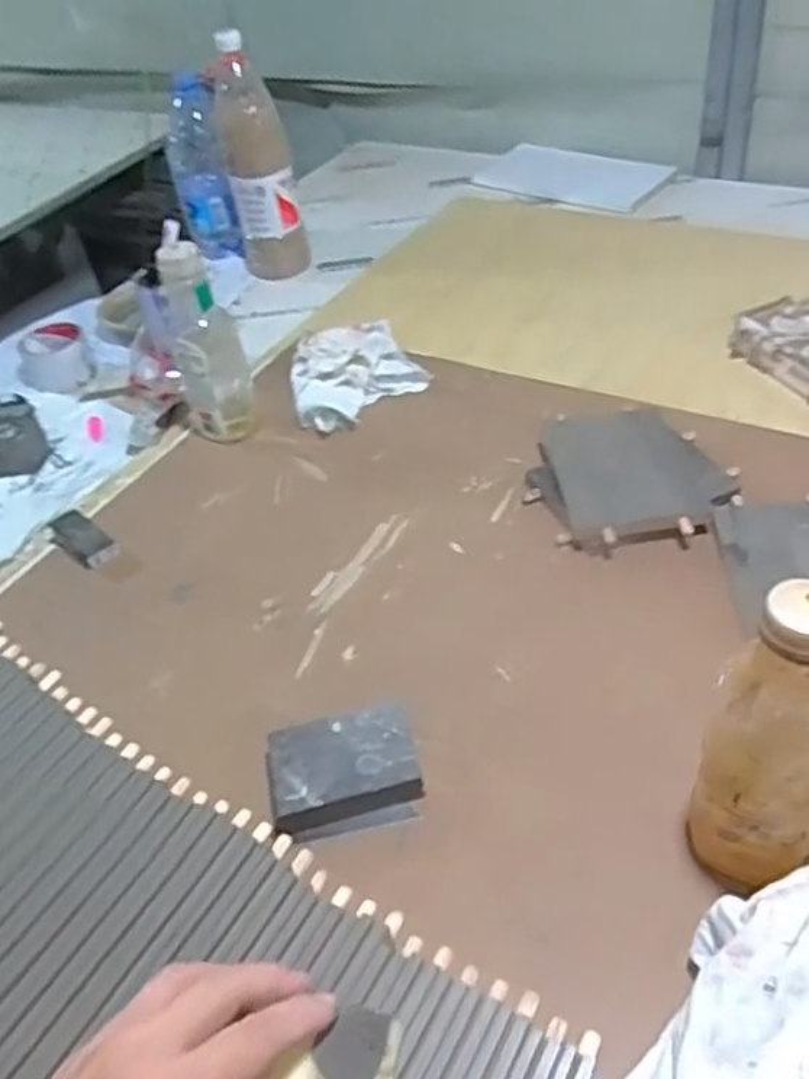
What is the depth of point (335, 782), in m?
0.582
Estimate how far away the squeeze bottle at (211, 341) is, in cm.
86.2
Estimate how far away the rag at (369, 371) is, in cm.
96.8
